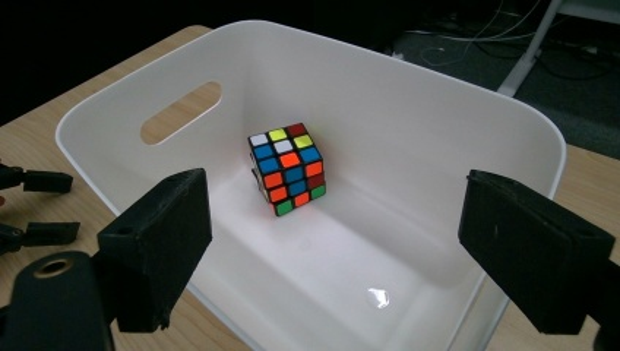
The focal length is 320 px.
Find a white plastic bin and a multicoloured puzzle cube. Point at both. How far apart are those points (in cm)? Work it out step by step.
White plastic bin: pixel (300, 274), depth ≈ 27.5 cm
Multicoloured puzzle cube: pixel (287, 158), depth ≈ 28.1 cm
Gap across the image ≈ 10.1 cm
Depth gap = 28.1 - 27.5 = 0.6 cm
Straight-line distance = √(gap across the image² + depth gap²) = √(10.1² + 0.6²) = 10.1 cm
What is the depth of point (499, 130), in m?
0.196
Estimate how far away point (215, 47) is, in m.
0.272
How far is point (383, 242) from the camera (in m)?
0.287
